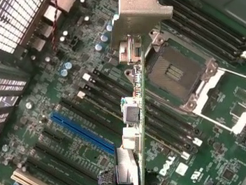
[request] please estimate depth for the CPU socket at (178,74)
Report lengths in inches. Answer in JSON.
[reply] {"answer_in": 13.0}
[request] The surface at (8,174) from the CPU socket at (178,74), distance? Report lengths in inches. Answer in JSON.
[reply] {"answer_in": 9.3}
[request] Give me the depth of the surface at (206,132). Report lengths in inches. Answer in JSON.
[reply] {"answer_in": 13.2}
[request] how far away is the surface at (10,132) from the surface at (149,111)
Report lengths in inches. Answer in JSON.
[reply] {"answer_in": 6.6}
[request] Depth of the surface at (107,3) from the viewer? Report lengths in inches. Answer in JSON.
[reply] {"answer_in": 12.9}
[request] How far back from the lens is the surface at (26,128)? Report lengths in inches. Answer in JSON.
[reply] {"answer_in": 12.7}
[request] Not the pixel distance, the real one: how far is the surface at (26,128) from the surface at (107,3)? Report lengths in inches. Answer in JSON.
[reply] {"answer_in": 6.9}
